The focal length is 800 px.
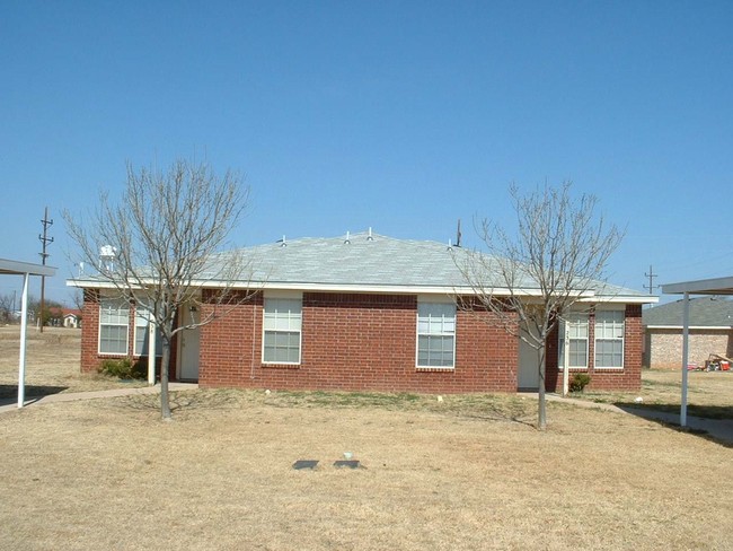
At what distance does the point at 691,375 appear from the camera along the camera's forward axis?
32.1 m

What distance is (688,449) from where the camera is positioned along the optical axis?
1216 cm

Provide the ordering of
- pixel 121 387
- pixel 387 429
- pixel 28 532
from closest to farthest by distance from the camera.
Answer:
pixel 28 532 < pixel 387 429 < pixel 121 387

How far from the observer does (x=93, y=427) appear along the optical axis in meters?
12.8

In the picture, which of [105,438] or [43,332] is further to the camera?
[43,332]

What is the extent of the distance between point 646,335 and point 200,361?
25.2m

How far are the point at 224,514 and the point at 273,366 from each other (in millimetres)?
11494

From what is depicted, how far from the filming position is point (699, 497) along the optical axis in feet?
29.5

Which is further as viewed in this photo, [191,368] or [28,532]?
[191,368]

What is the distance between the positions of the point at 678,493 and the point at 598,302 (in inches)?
408

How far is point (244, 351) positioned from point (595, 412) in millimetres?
8197

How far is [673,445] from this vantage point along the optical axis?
12531 mm

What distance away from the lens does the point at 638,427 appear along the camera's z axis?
14.4 metres

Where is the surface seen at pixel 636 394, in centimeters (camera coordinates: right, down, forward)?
(703, 310, 2086)

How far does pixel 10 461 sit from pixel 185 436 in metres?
2.82

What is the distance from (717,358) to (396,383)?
77.0ft

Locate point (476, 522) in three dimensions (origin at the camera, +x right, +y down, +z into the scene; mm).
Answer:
(1055, 2365, 7691)

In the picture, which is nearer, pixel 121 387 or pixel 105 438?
pixel 105 438

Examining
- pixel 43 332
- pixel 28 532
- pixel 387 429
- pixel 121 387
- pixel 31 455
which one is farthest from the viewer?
pixel 43 332

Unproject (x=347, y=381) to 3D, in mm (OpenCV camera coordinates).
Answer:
(-447, 2531, 19234)

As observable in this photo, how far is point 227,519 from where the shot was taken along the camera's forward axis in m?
7.61

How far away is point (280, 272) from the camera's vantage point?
65.8ft

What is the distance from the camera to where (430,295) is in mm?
19359
